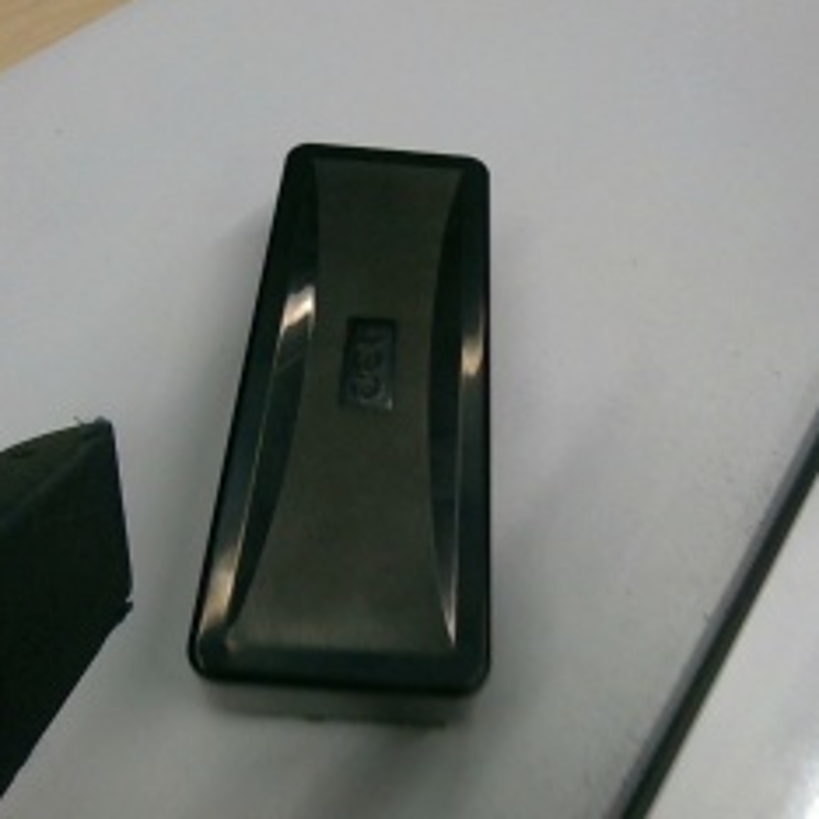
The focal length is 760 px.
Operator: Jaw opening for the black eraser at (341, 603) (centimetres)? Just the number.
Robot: 4.8
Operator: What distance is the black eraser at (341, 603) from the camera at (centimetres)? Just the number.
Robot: 12.8
